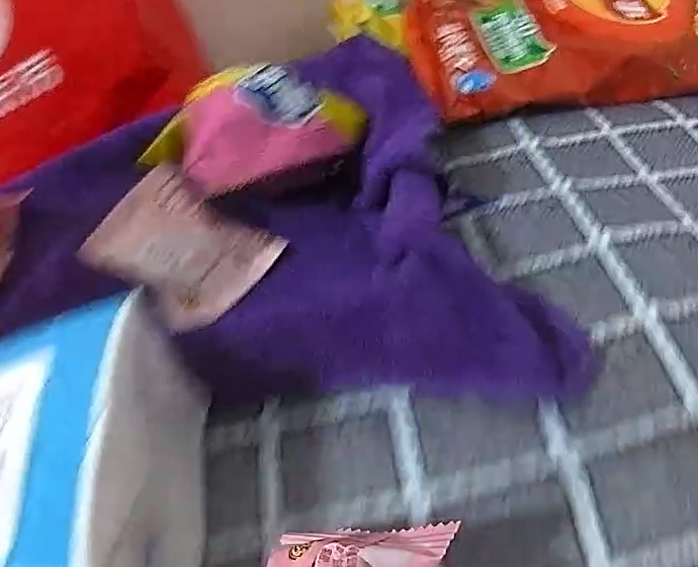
From this vantage point, how far off is the spot at [506, 405] (cm)? Answer: 17.4
What's the range from the camera to the spot at [55, 444] (cm)? Answer: 13.3
Checking: how far is the spot at [121, 114] from my camera right now (cm)? Answer: 37.3
Are the camera and the spot at [356, 429] separated by more than 26 cm? Return a boolean. Answer: false
depth of the spot at [619, 28]
Answer in cm. Answer: 27.6
please estimate depth for the spot at [234, 63]
Answer in cm. Answer: 47.8
Could you estimate how far the spot at [679, 557] is from the camera (cm)? Answer: 12.4
